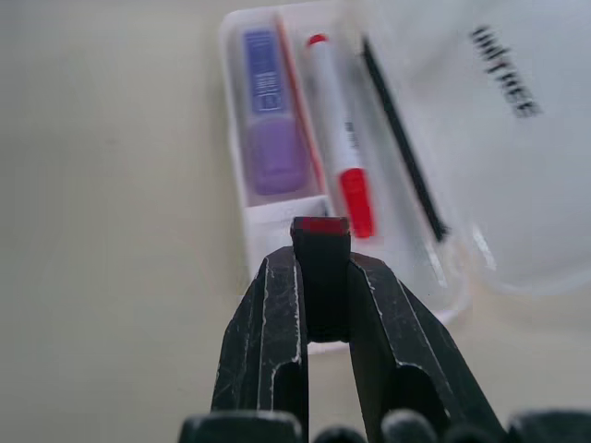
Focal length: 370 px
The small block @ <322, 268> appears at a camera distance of 3.4 inches.
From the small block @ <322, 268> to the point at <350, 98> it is 5.6 inches.
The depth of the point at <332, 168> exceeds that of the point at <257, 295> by 4.3 inches.
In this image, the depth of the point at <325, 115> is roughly 7.5 inches.
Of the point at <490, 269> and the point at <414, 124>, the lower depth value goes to the point at <490, 269>.
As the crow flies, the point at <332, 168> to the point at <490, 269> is 3.2 inches.
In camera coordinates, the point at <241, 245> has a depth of 6.7 inches.
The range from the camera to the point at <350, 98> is 7.9 inches.
